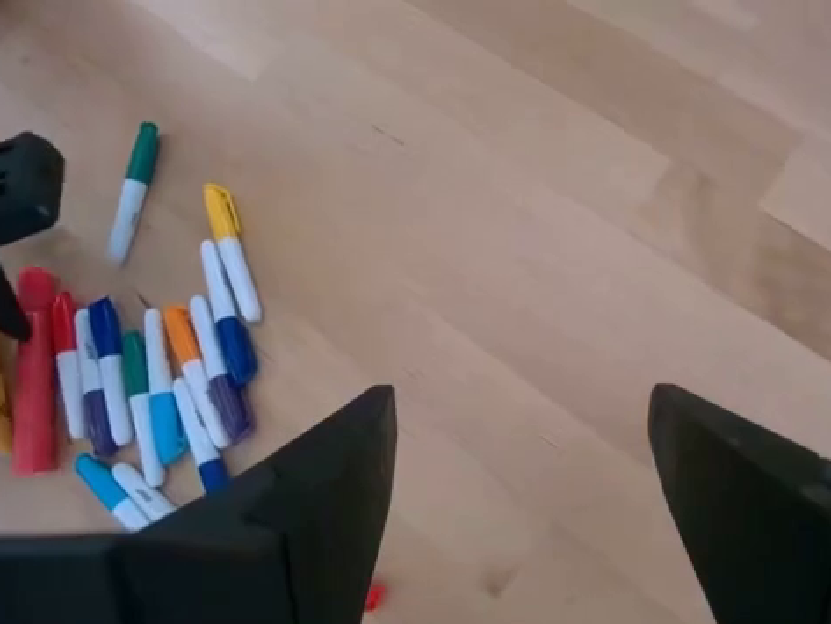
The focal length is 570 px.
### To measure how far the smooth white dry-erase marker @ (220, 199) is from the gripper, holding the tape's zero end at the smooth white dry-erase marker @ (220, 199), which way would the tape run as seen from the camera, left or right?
right

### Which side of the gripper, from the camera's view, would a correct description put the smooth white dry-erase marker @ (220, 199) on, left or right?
left

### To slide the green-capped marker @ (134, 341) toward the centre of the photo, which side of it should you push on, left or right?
left

